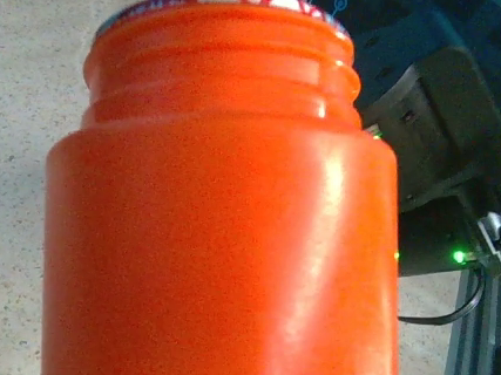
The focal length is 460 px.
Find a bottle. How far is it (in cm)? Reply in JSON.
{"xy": [221, 291], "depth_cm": 5.0}
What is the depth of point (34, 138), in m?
0.396
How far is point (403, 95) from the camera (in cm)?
17.1
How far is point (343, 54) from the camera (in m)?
0.062
